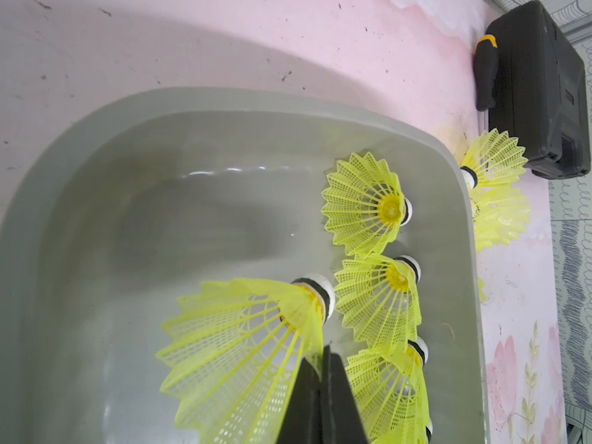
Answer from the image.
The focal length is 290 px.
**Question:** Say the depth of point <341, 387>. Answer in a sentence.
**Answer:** The camera depth at point <341, 387> is 7.9 cm.

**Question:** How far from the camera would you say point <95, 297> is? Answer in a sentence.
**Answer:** Point <95, 297> appears at a camera distance of 13.5 cm.

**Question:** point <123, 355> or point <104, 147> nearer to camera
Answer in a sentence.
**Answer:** Between point <123, 355> and point <104, 147>, the lens is nearest to point <104, 147>.

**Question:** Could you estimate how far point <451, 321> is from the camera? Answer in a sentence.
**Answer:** The camera's distance to point <451, 321> comes out to 22.7 cm.

